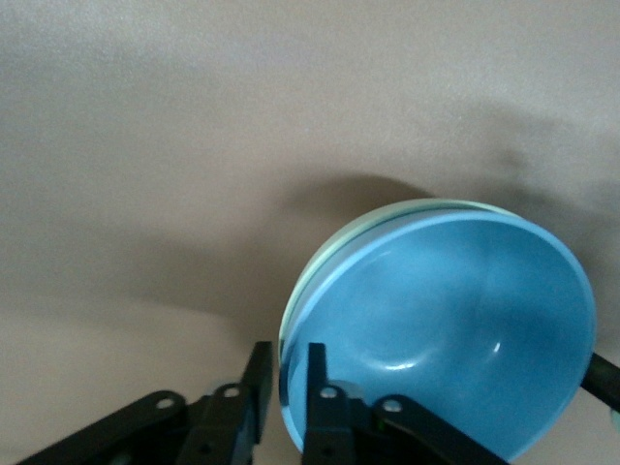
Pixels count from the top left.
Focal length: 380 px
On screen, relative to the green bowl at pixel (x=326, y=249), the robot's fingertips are lower.
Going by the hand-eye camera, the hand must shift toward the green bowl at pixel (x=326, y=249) up.
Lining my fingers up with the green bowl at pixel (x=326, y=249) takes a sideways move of 0.016m right.
